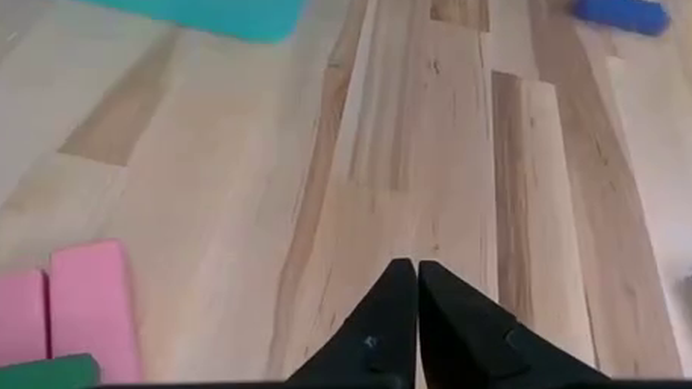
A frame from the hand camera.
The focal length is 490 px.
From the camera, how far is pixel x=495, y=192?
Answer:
257 millimeters
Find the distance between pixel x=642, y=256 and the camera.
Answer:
245 millimeters
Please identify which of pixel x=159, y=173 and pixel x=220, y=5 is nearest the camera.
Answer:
pixel x=159, y=173
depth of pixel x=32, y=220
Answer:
215 millimeters
